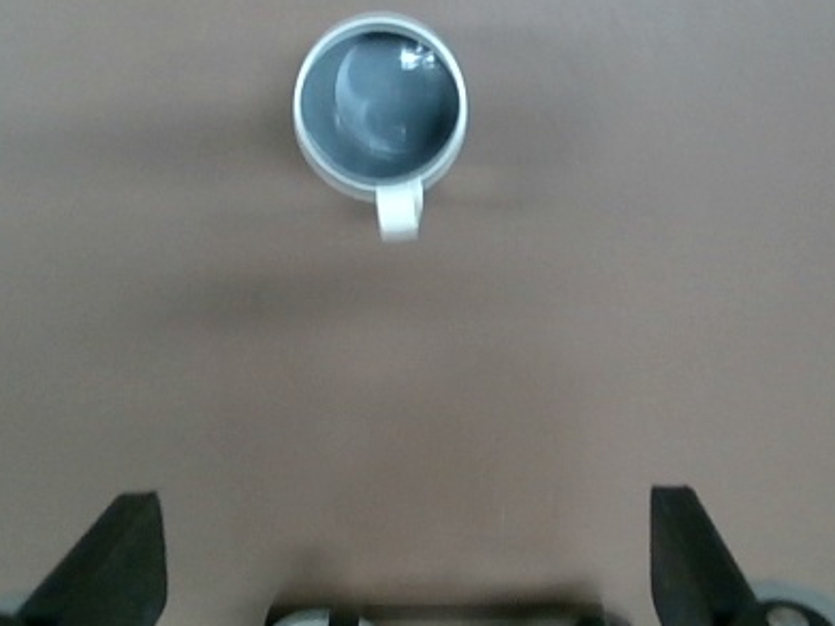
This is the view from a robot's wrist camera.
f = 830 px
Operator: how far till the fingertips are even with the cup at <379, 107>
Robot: Approx. 32.2 centimeters.
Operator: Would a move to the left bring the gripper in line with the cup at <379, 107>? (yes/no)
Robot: Yes.
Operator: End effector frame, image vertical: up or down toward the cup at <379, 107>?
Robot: Up.
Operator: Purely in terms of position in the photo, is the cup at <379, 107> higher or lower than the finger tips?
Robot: Higher.
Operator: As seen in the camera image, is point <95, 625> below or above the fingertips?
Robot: Below.
